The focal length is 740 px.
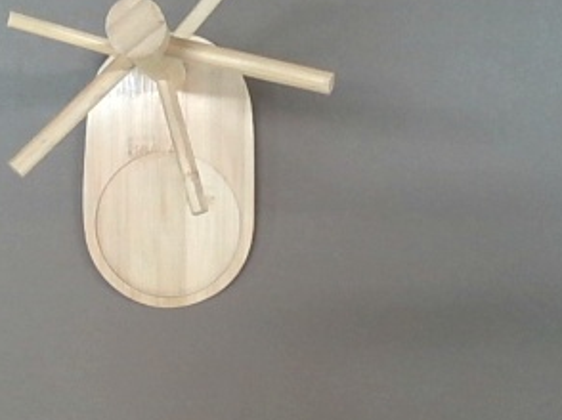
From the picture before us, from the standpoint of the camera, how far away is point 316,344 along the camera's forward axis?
0.630 metres

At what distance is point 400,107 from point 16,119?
30.9cm

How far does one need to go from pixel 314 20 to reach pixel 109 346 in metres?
0.315

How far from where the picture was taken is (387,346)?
25.03 inches

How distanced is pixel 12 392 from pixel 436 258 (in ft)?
1.238

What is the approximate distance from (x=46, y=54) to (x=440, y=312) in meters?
0.387

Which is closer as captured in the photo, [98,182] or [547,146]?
[98,182]

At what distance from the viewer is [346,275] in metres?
0.625

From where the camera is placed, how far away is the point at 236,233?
23.67 inches

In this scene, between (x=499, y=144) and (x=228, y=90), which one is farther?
(x=499, y=144)

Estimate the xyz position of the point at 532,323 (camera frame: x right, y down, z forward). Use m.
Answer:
(0.213, 0.098, 0.646)

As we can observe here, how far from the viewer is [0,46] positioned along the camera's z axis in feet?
1.889

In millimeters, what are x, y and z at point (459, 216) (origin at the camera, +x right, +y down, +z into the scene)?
(147, 7, 629)

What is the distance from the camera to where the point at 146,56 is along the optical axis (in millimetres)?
315

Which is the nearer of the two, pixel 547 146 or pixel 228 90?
pixel 228 90

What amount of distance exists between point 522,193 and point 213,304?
272mm

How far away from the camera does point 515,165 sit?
24.77 inches

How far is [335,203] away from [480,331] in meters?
0.168

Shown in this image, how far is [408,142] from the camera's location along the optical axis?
618 mm

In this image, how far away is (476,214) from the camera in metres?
0.631

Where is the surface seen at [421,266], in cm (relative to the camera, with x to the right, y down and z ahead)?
(11.6, 4.8, 63.1)
